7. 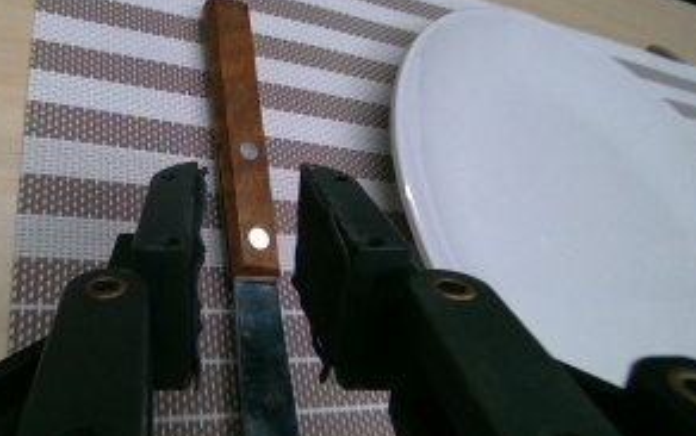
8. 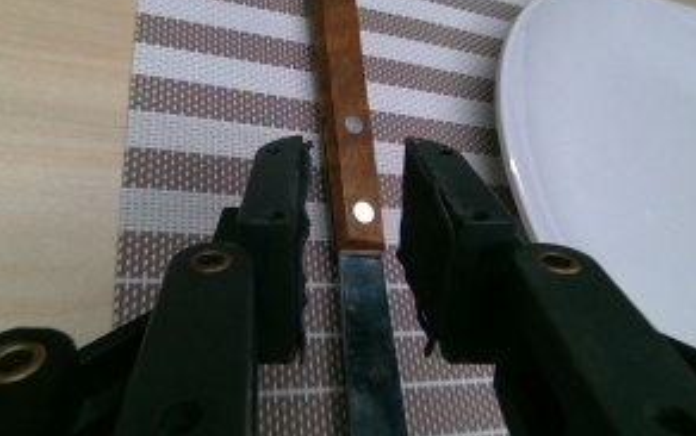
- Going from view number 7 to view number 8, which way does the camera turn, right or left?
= left
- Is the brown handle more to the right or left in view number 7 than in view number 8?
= left
